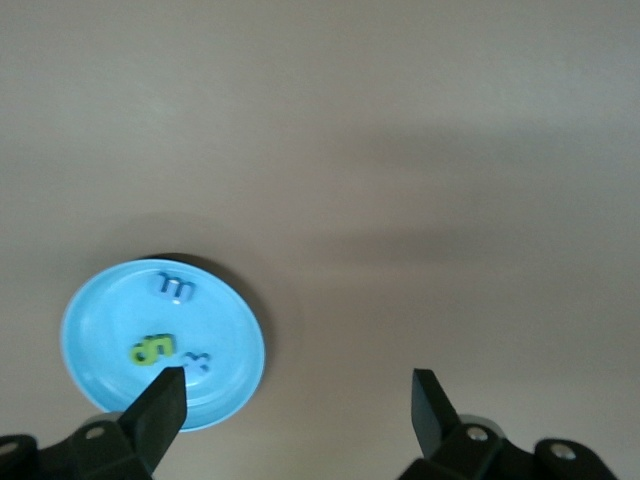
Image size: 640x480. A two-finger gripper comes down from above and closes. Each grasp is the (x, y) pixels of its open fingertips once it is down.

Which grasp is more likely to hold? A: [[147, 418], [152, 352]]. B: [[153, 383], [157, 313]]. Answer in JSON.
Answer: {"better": "B", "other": "finger_hits_object"}

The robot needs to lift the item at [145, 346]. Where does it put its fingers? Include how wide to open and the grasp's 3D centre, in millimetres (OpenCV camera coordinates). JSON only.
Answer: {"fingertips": [[123, 365], [185, 331]], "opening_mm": 81, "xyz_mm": [-180, 111, 410]}

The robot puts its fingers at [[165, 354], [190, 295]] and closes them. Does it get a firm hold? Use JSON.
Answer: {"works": false, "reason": "finger_hits_object"}

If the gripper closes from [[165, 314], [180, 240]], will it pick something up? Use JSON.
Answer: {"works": true}

